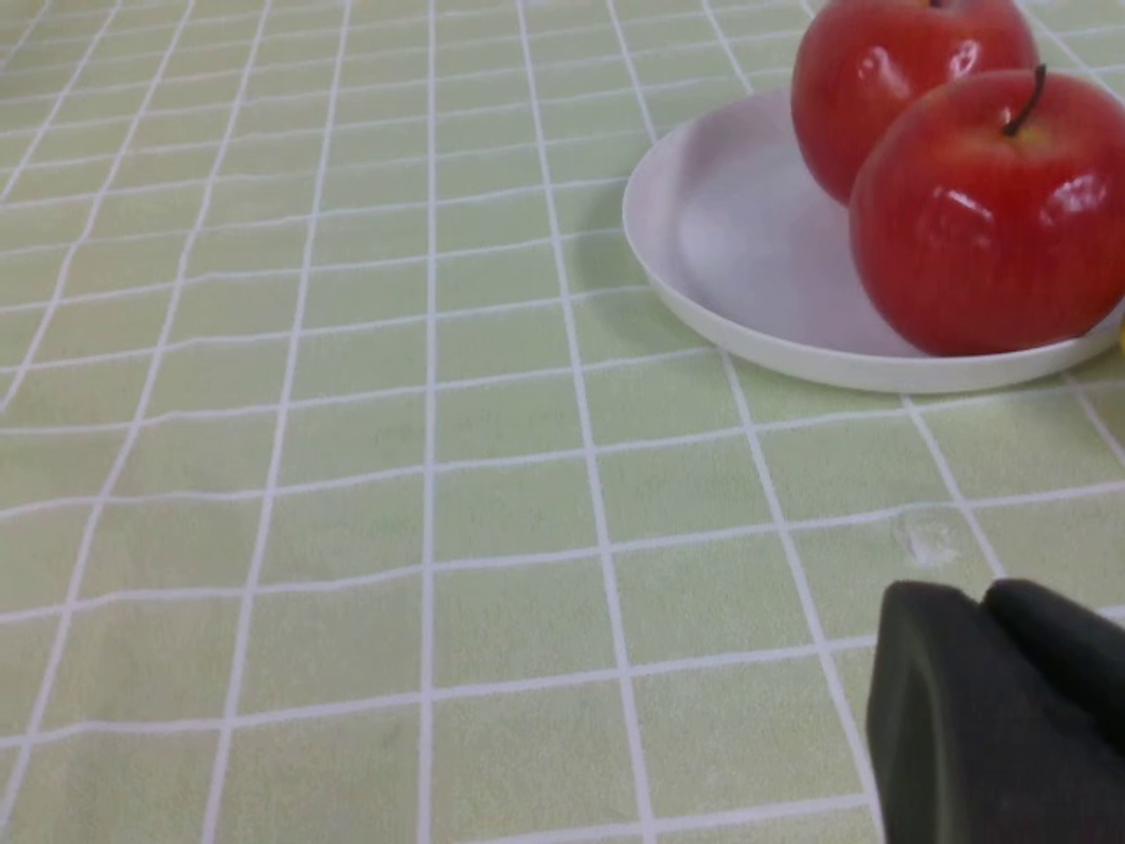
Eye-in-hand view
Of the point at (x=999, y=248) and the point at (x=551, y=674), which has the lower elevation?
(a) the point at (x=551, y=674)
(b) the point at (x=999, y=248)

(a)

